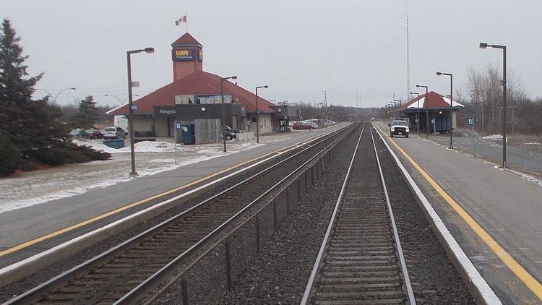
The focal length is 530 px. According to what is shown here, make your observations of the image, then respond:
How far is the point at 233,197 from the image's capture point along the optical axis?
1580 cm

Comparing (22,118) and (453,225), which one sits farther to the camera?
(22,118)

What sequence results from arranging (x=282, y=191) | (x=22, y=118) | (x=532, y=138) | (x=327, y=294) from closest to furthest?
1. (x=327, y=294)
2. (x=282, y=191)
3. (x=22, y=118)
4. (x=532, y=138)

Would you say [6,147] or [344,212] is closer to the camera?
[344,212]

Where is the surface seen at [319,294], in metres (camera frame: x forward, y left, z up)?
(6.86, -0.63, -1.86)

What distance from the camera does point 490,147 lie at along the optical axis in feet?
143

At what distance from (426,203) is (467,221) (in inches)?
89.6

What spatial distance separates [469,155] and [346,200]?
17918mm

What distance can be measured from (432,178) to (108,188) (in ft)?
37.2

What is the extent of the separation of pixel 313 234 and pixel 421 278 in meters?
3.56

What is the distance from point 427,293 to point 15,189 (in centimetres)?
1576

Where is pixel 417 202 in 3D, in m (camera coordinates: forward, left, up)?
(14.24, -3.97, -1.36)

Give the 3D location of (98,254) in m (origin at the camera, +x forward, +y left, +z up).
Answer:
(9.23, 3.03, -1.78)

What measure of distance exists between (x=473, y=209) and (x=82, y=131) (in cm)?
5053

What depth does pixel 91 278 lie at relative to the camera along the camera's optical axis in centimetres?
773

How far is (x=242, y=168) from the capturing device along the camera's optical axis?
25203 millimetres

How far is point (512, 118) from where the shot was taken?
181ft

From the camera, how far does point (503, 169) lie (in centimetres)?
2148

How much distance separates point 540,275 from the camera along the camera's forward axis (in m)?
6.79

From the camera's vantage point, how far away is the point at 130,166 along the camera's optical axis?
1067 inches

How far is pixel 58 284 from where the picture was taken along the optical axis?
23.3 feet

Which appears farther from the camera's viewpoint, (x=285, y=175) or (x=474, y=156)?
(x=474, y=156)

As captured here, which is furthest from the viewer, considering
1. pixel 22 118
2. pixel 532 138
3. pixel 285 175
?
pixel 532 138
